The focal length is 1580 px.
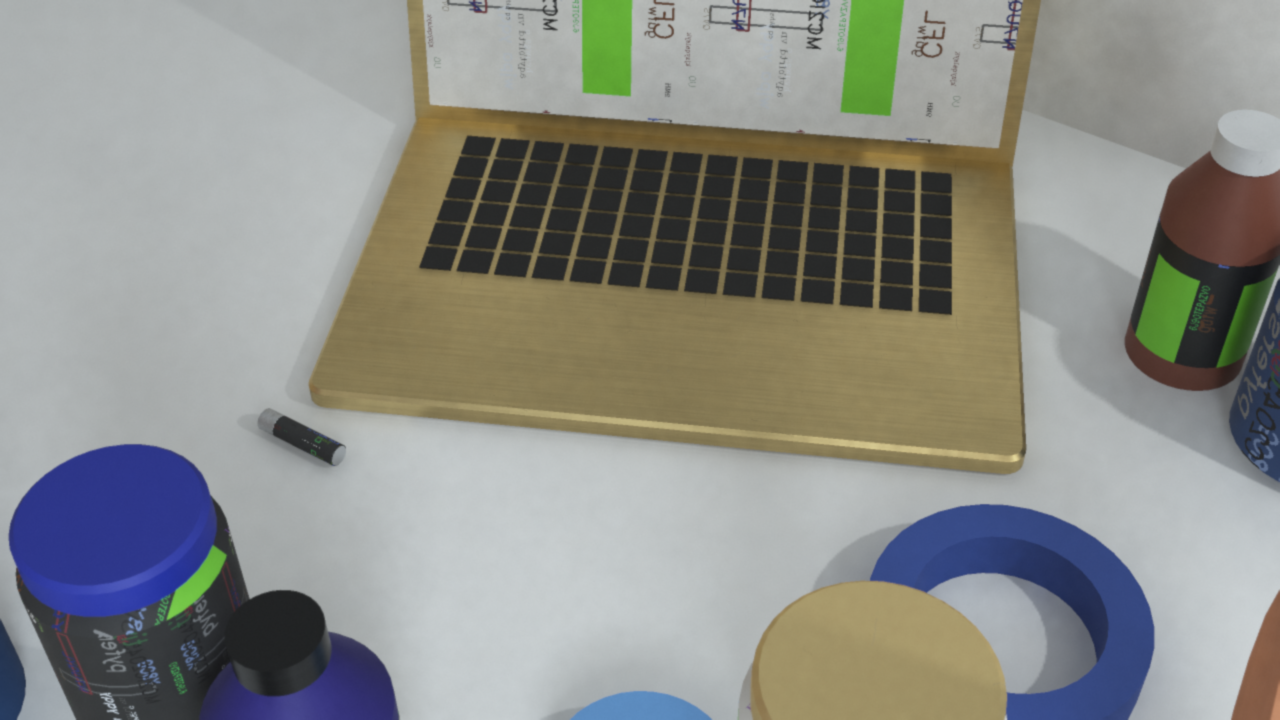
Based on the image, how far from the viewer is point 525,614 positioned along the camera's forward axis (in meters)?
0.650

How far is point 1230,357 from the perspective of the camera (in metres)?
0.728

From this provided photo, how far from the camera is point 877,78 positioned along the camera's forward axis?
82.9 cm

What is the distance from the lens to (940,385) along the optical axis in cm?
72.7

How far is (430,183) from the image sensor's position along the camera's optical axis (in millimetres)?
838

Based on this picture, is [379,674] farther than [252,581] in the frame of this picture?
No

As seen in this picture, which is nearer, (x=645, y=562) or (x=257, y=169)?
(x=645, y=562)

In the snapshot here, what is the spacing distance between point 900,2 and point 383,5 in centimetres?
34.8

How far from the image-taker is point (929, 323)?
757 mm

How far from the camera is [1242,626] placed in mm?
644

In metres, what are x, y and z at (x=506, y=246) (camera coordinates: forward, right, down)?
(0.799, -0.067, -0.057)

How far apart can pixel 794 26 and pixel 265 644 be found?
0.474 meters

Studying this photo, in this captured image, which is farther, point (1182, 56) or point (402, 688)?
point (1182, 56)

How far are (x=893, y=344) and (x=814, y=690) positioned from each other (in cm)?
31.9

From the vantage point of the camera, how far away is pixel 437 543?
677mm

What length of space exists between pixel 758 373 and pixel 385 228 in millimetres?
214

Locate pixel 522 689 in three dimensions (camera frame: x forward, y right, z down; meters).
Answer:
(0.624, -0.046, 0.130)

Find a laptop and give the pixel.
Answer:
(704, 227)
